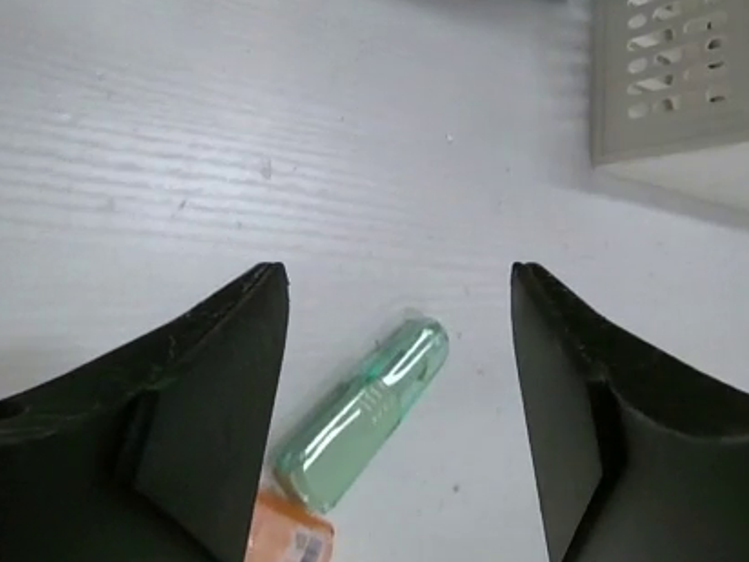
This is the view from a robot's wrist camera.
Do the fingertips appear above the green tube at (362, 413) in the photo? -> Yes.
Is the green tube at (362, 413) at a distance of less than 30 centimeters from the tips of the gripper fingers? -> Yes
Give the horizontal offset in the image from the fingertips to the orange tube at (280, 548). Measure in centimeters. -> Just about 3.9 centimeters left.
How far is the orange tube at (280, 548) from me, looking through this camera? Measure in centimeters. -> I'd say 22.7 centimeters.
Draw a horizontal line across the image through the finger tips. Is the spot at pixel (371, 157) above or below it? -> The spot at pixel (371, 157) appears above the finger tips in the image.
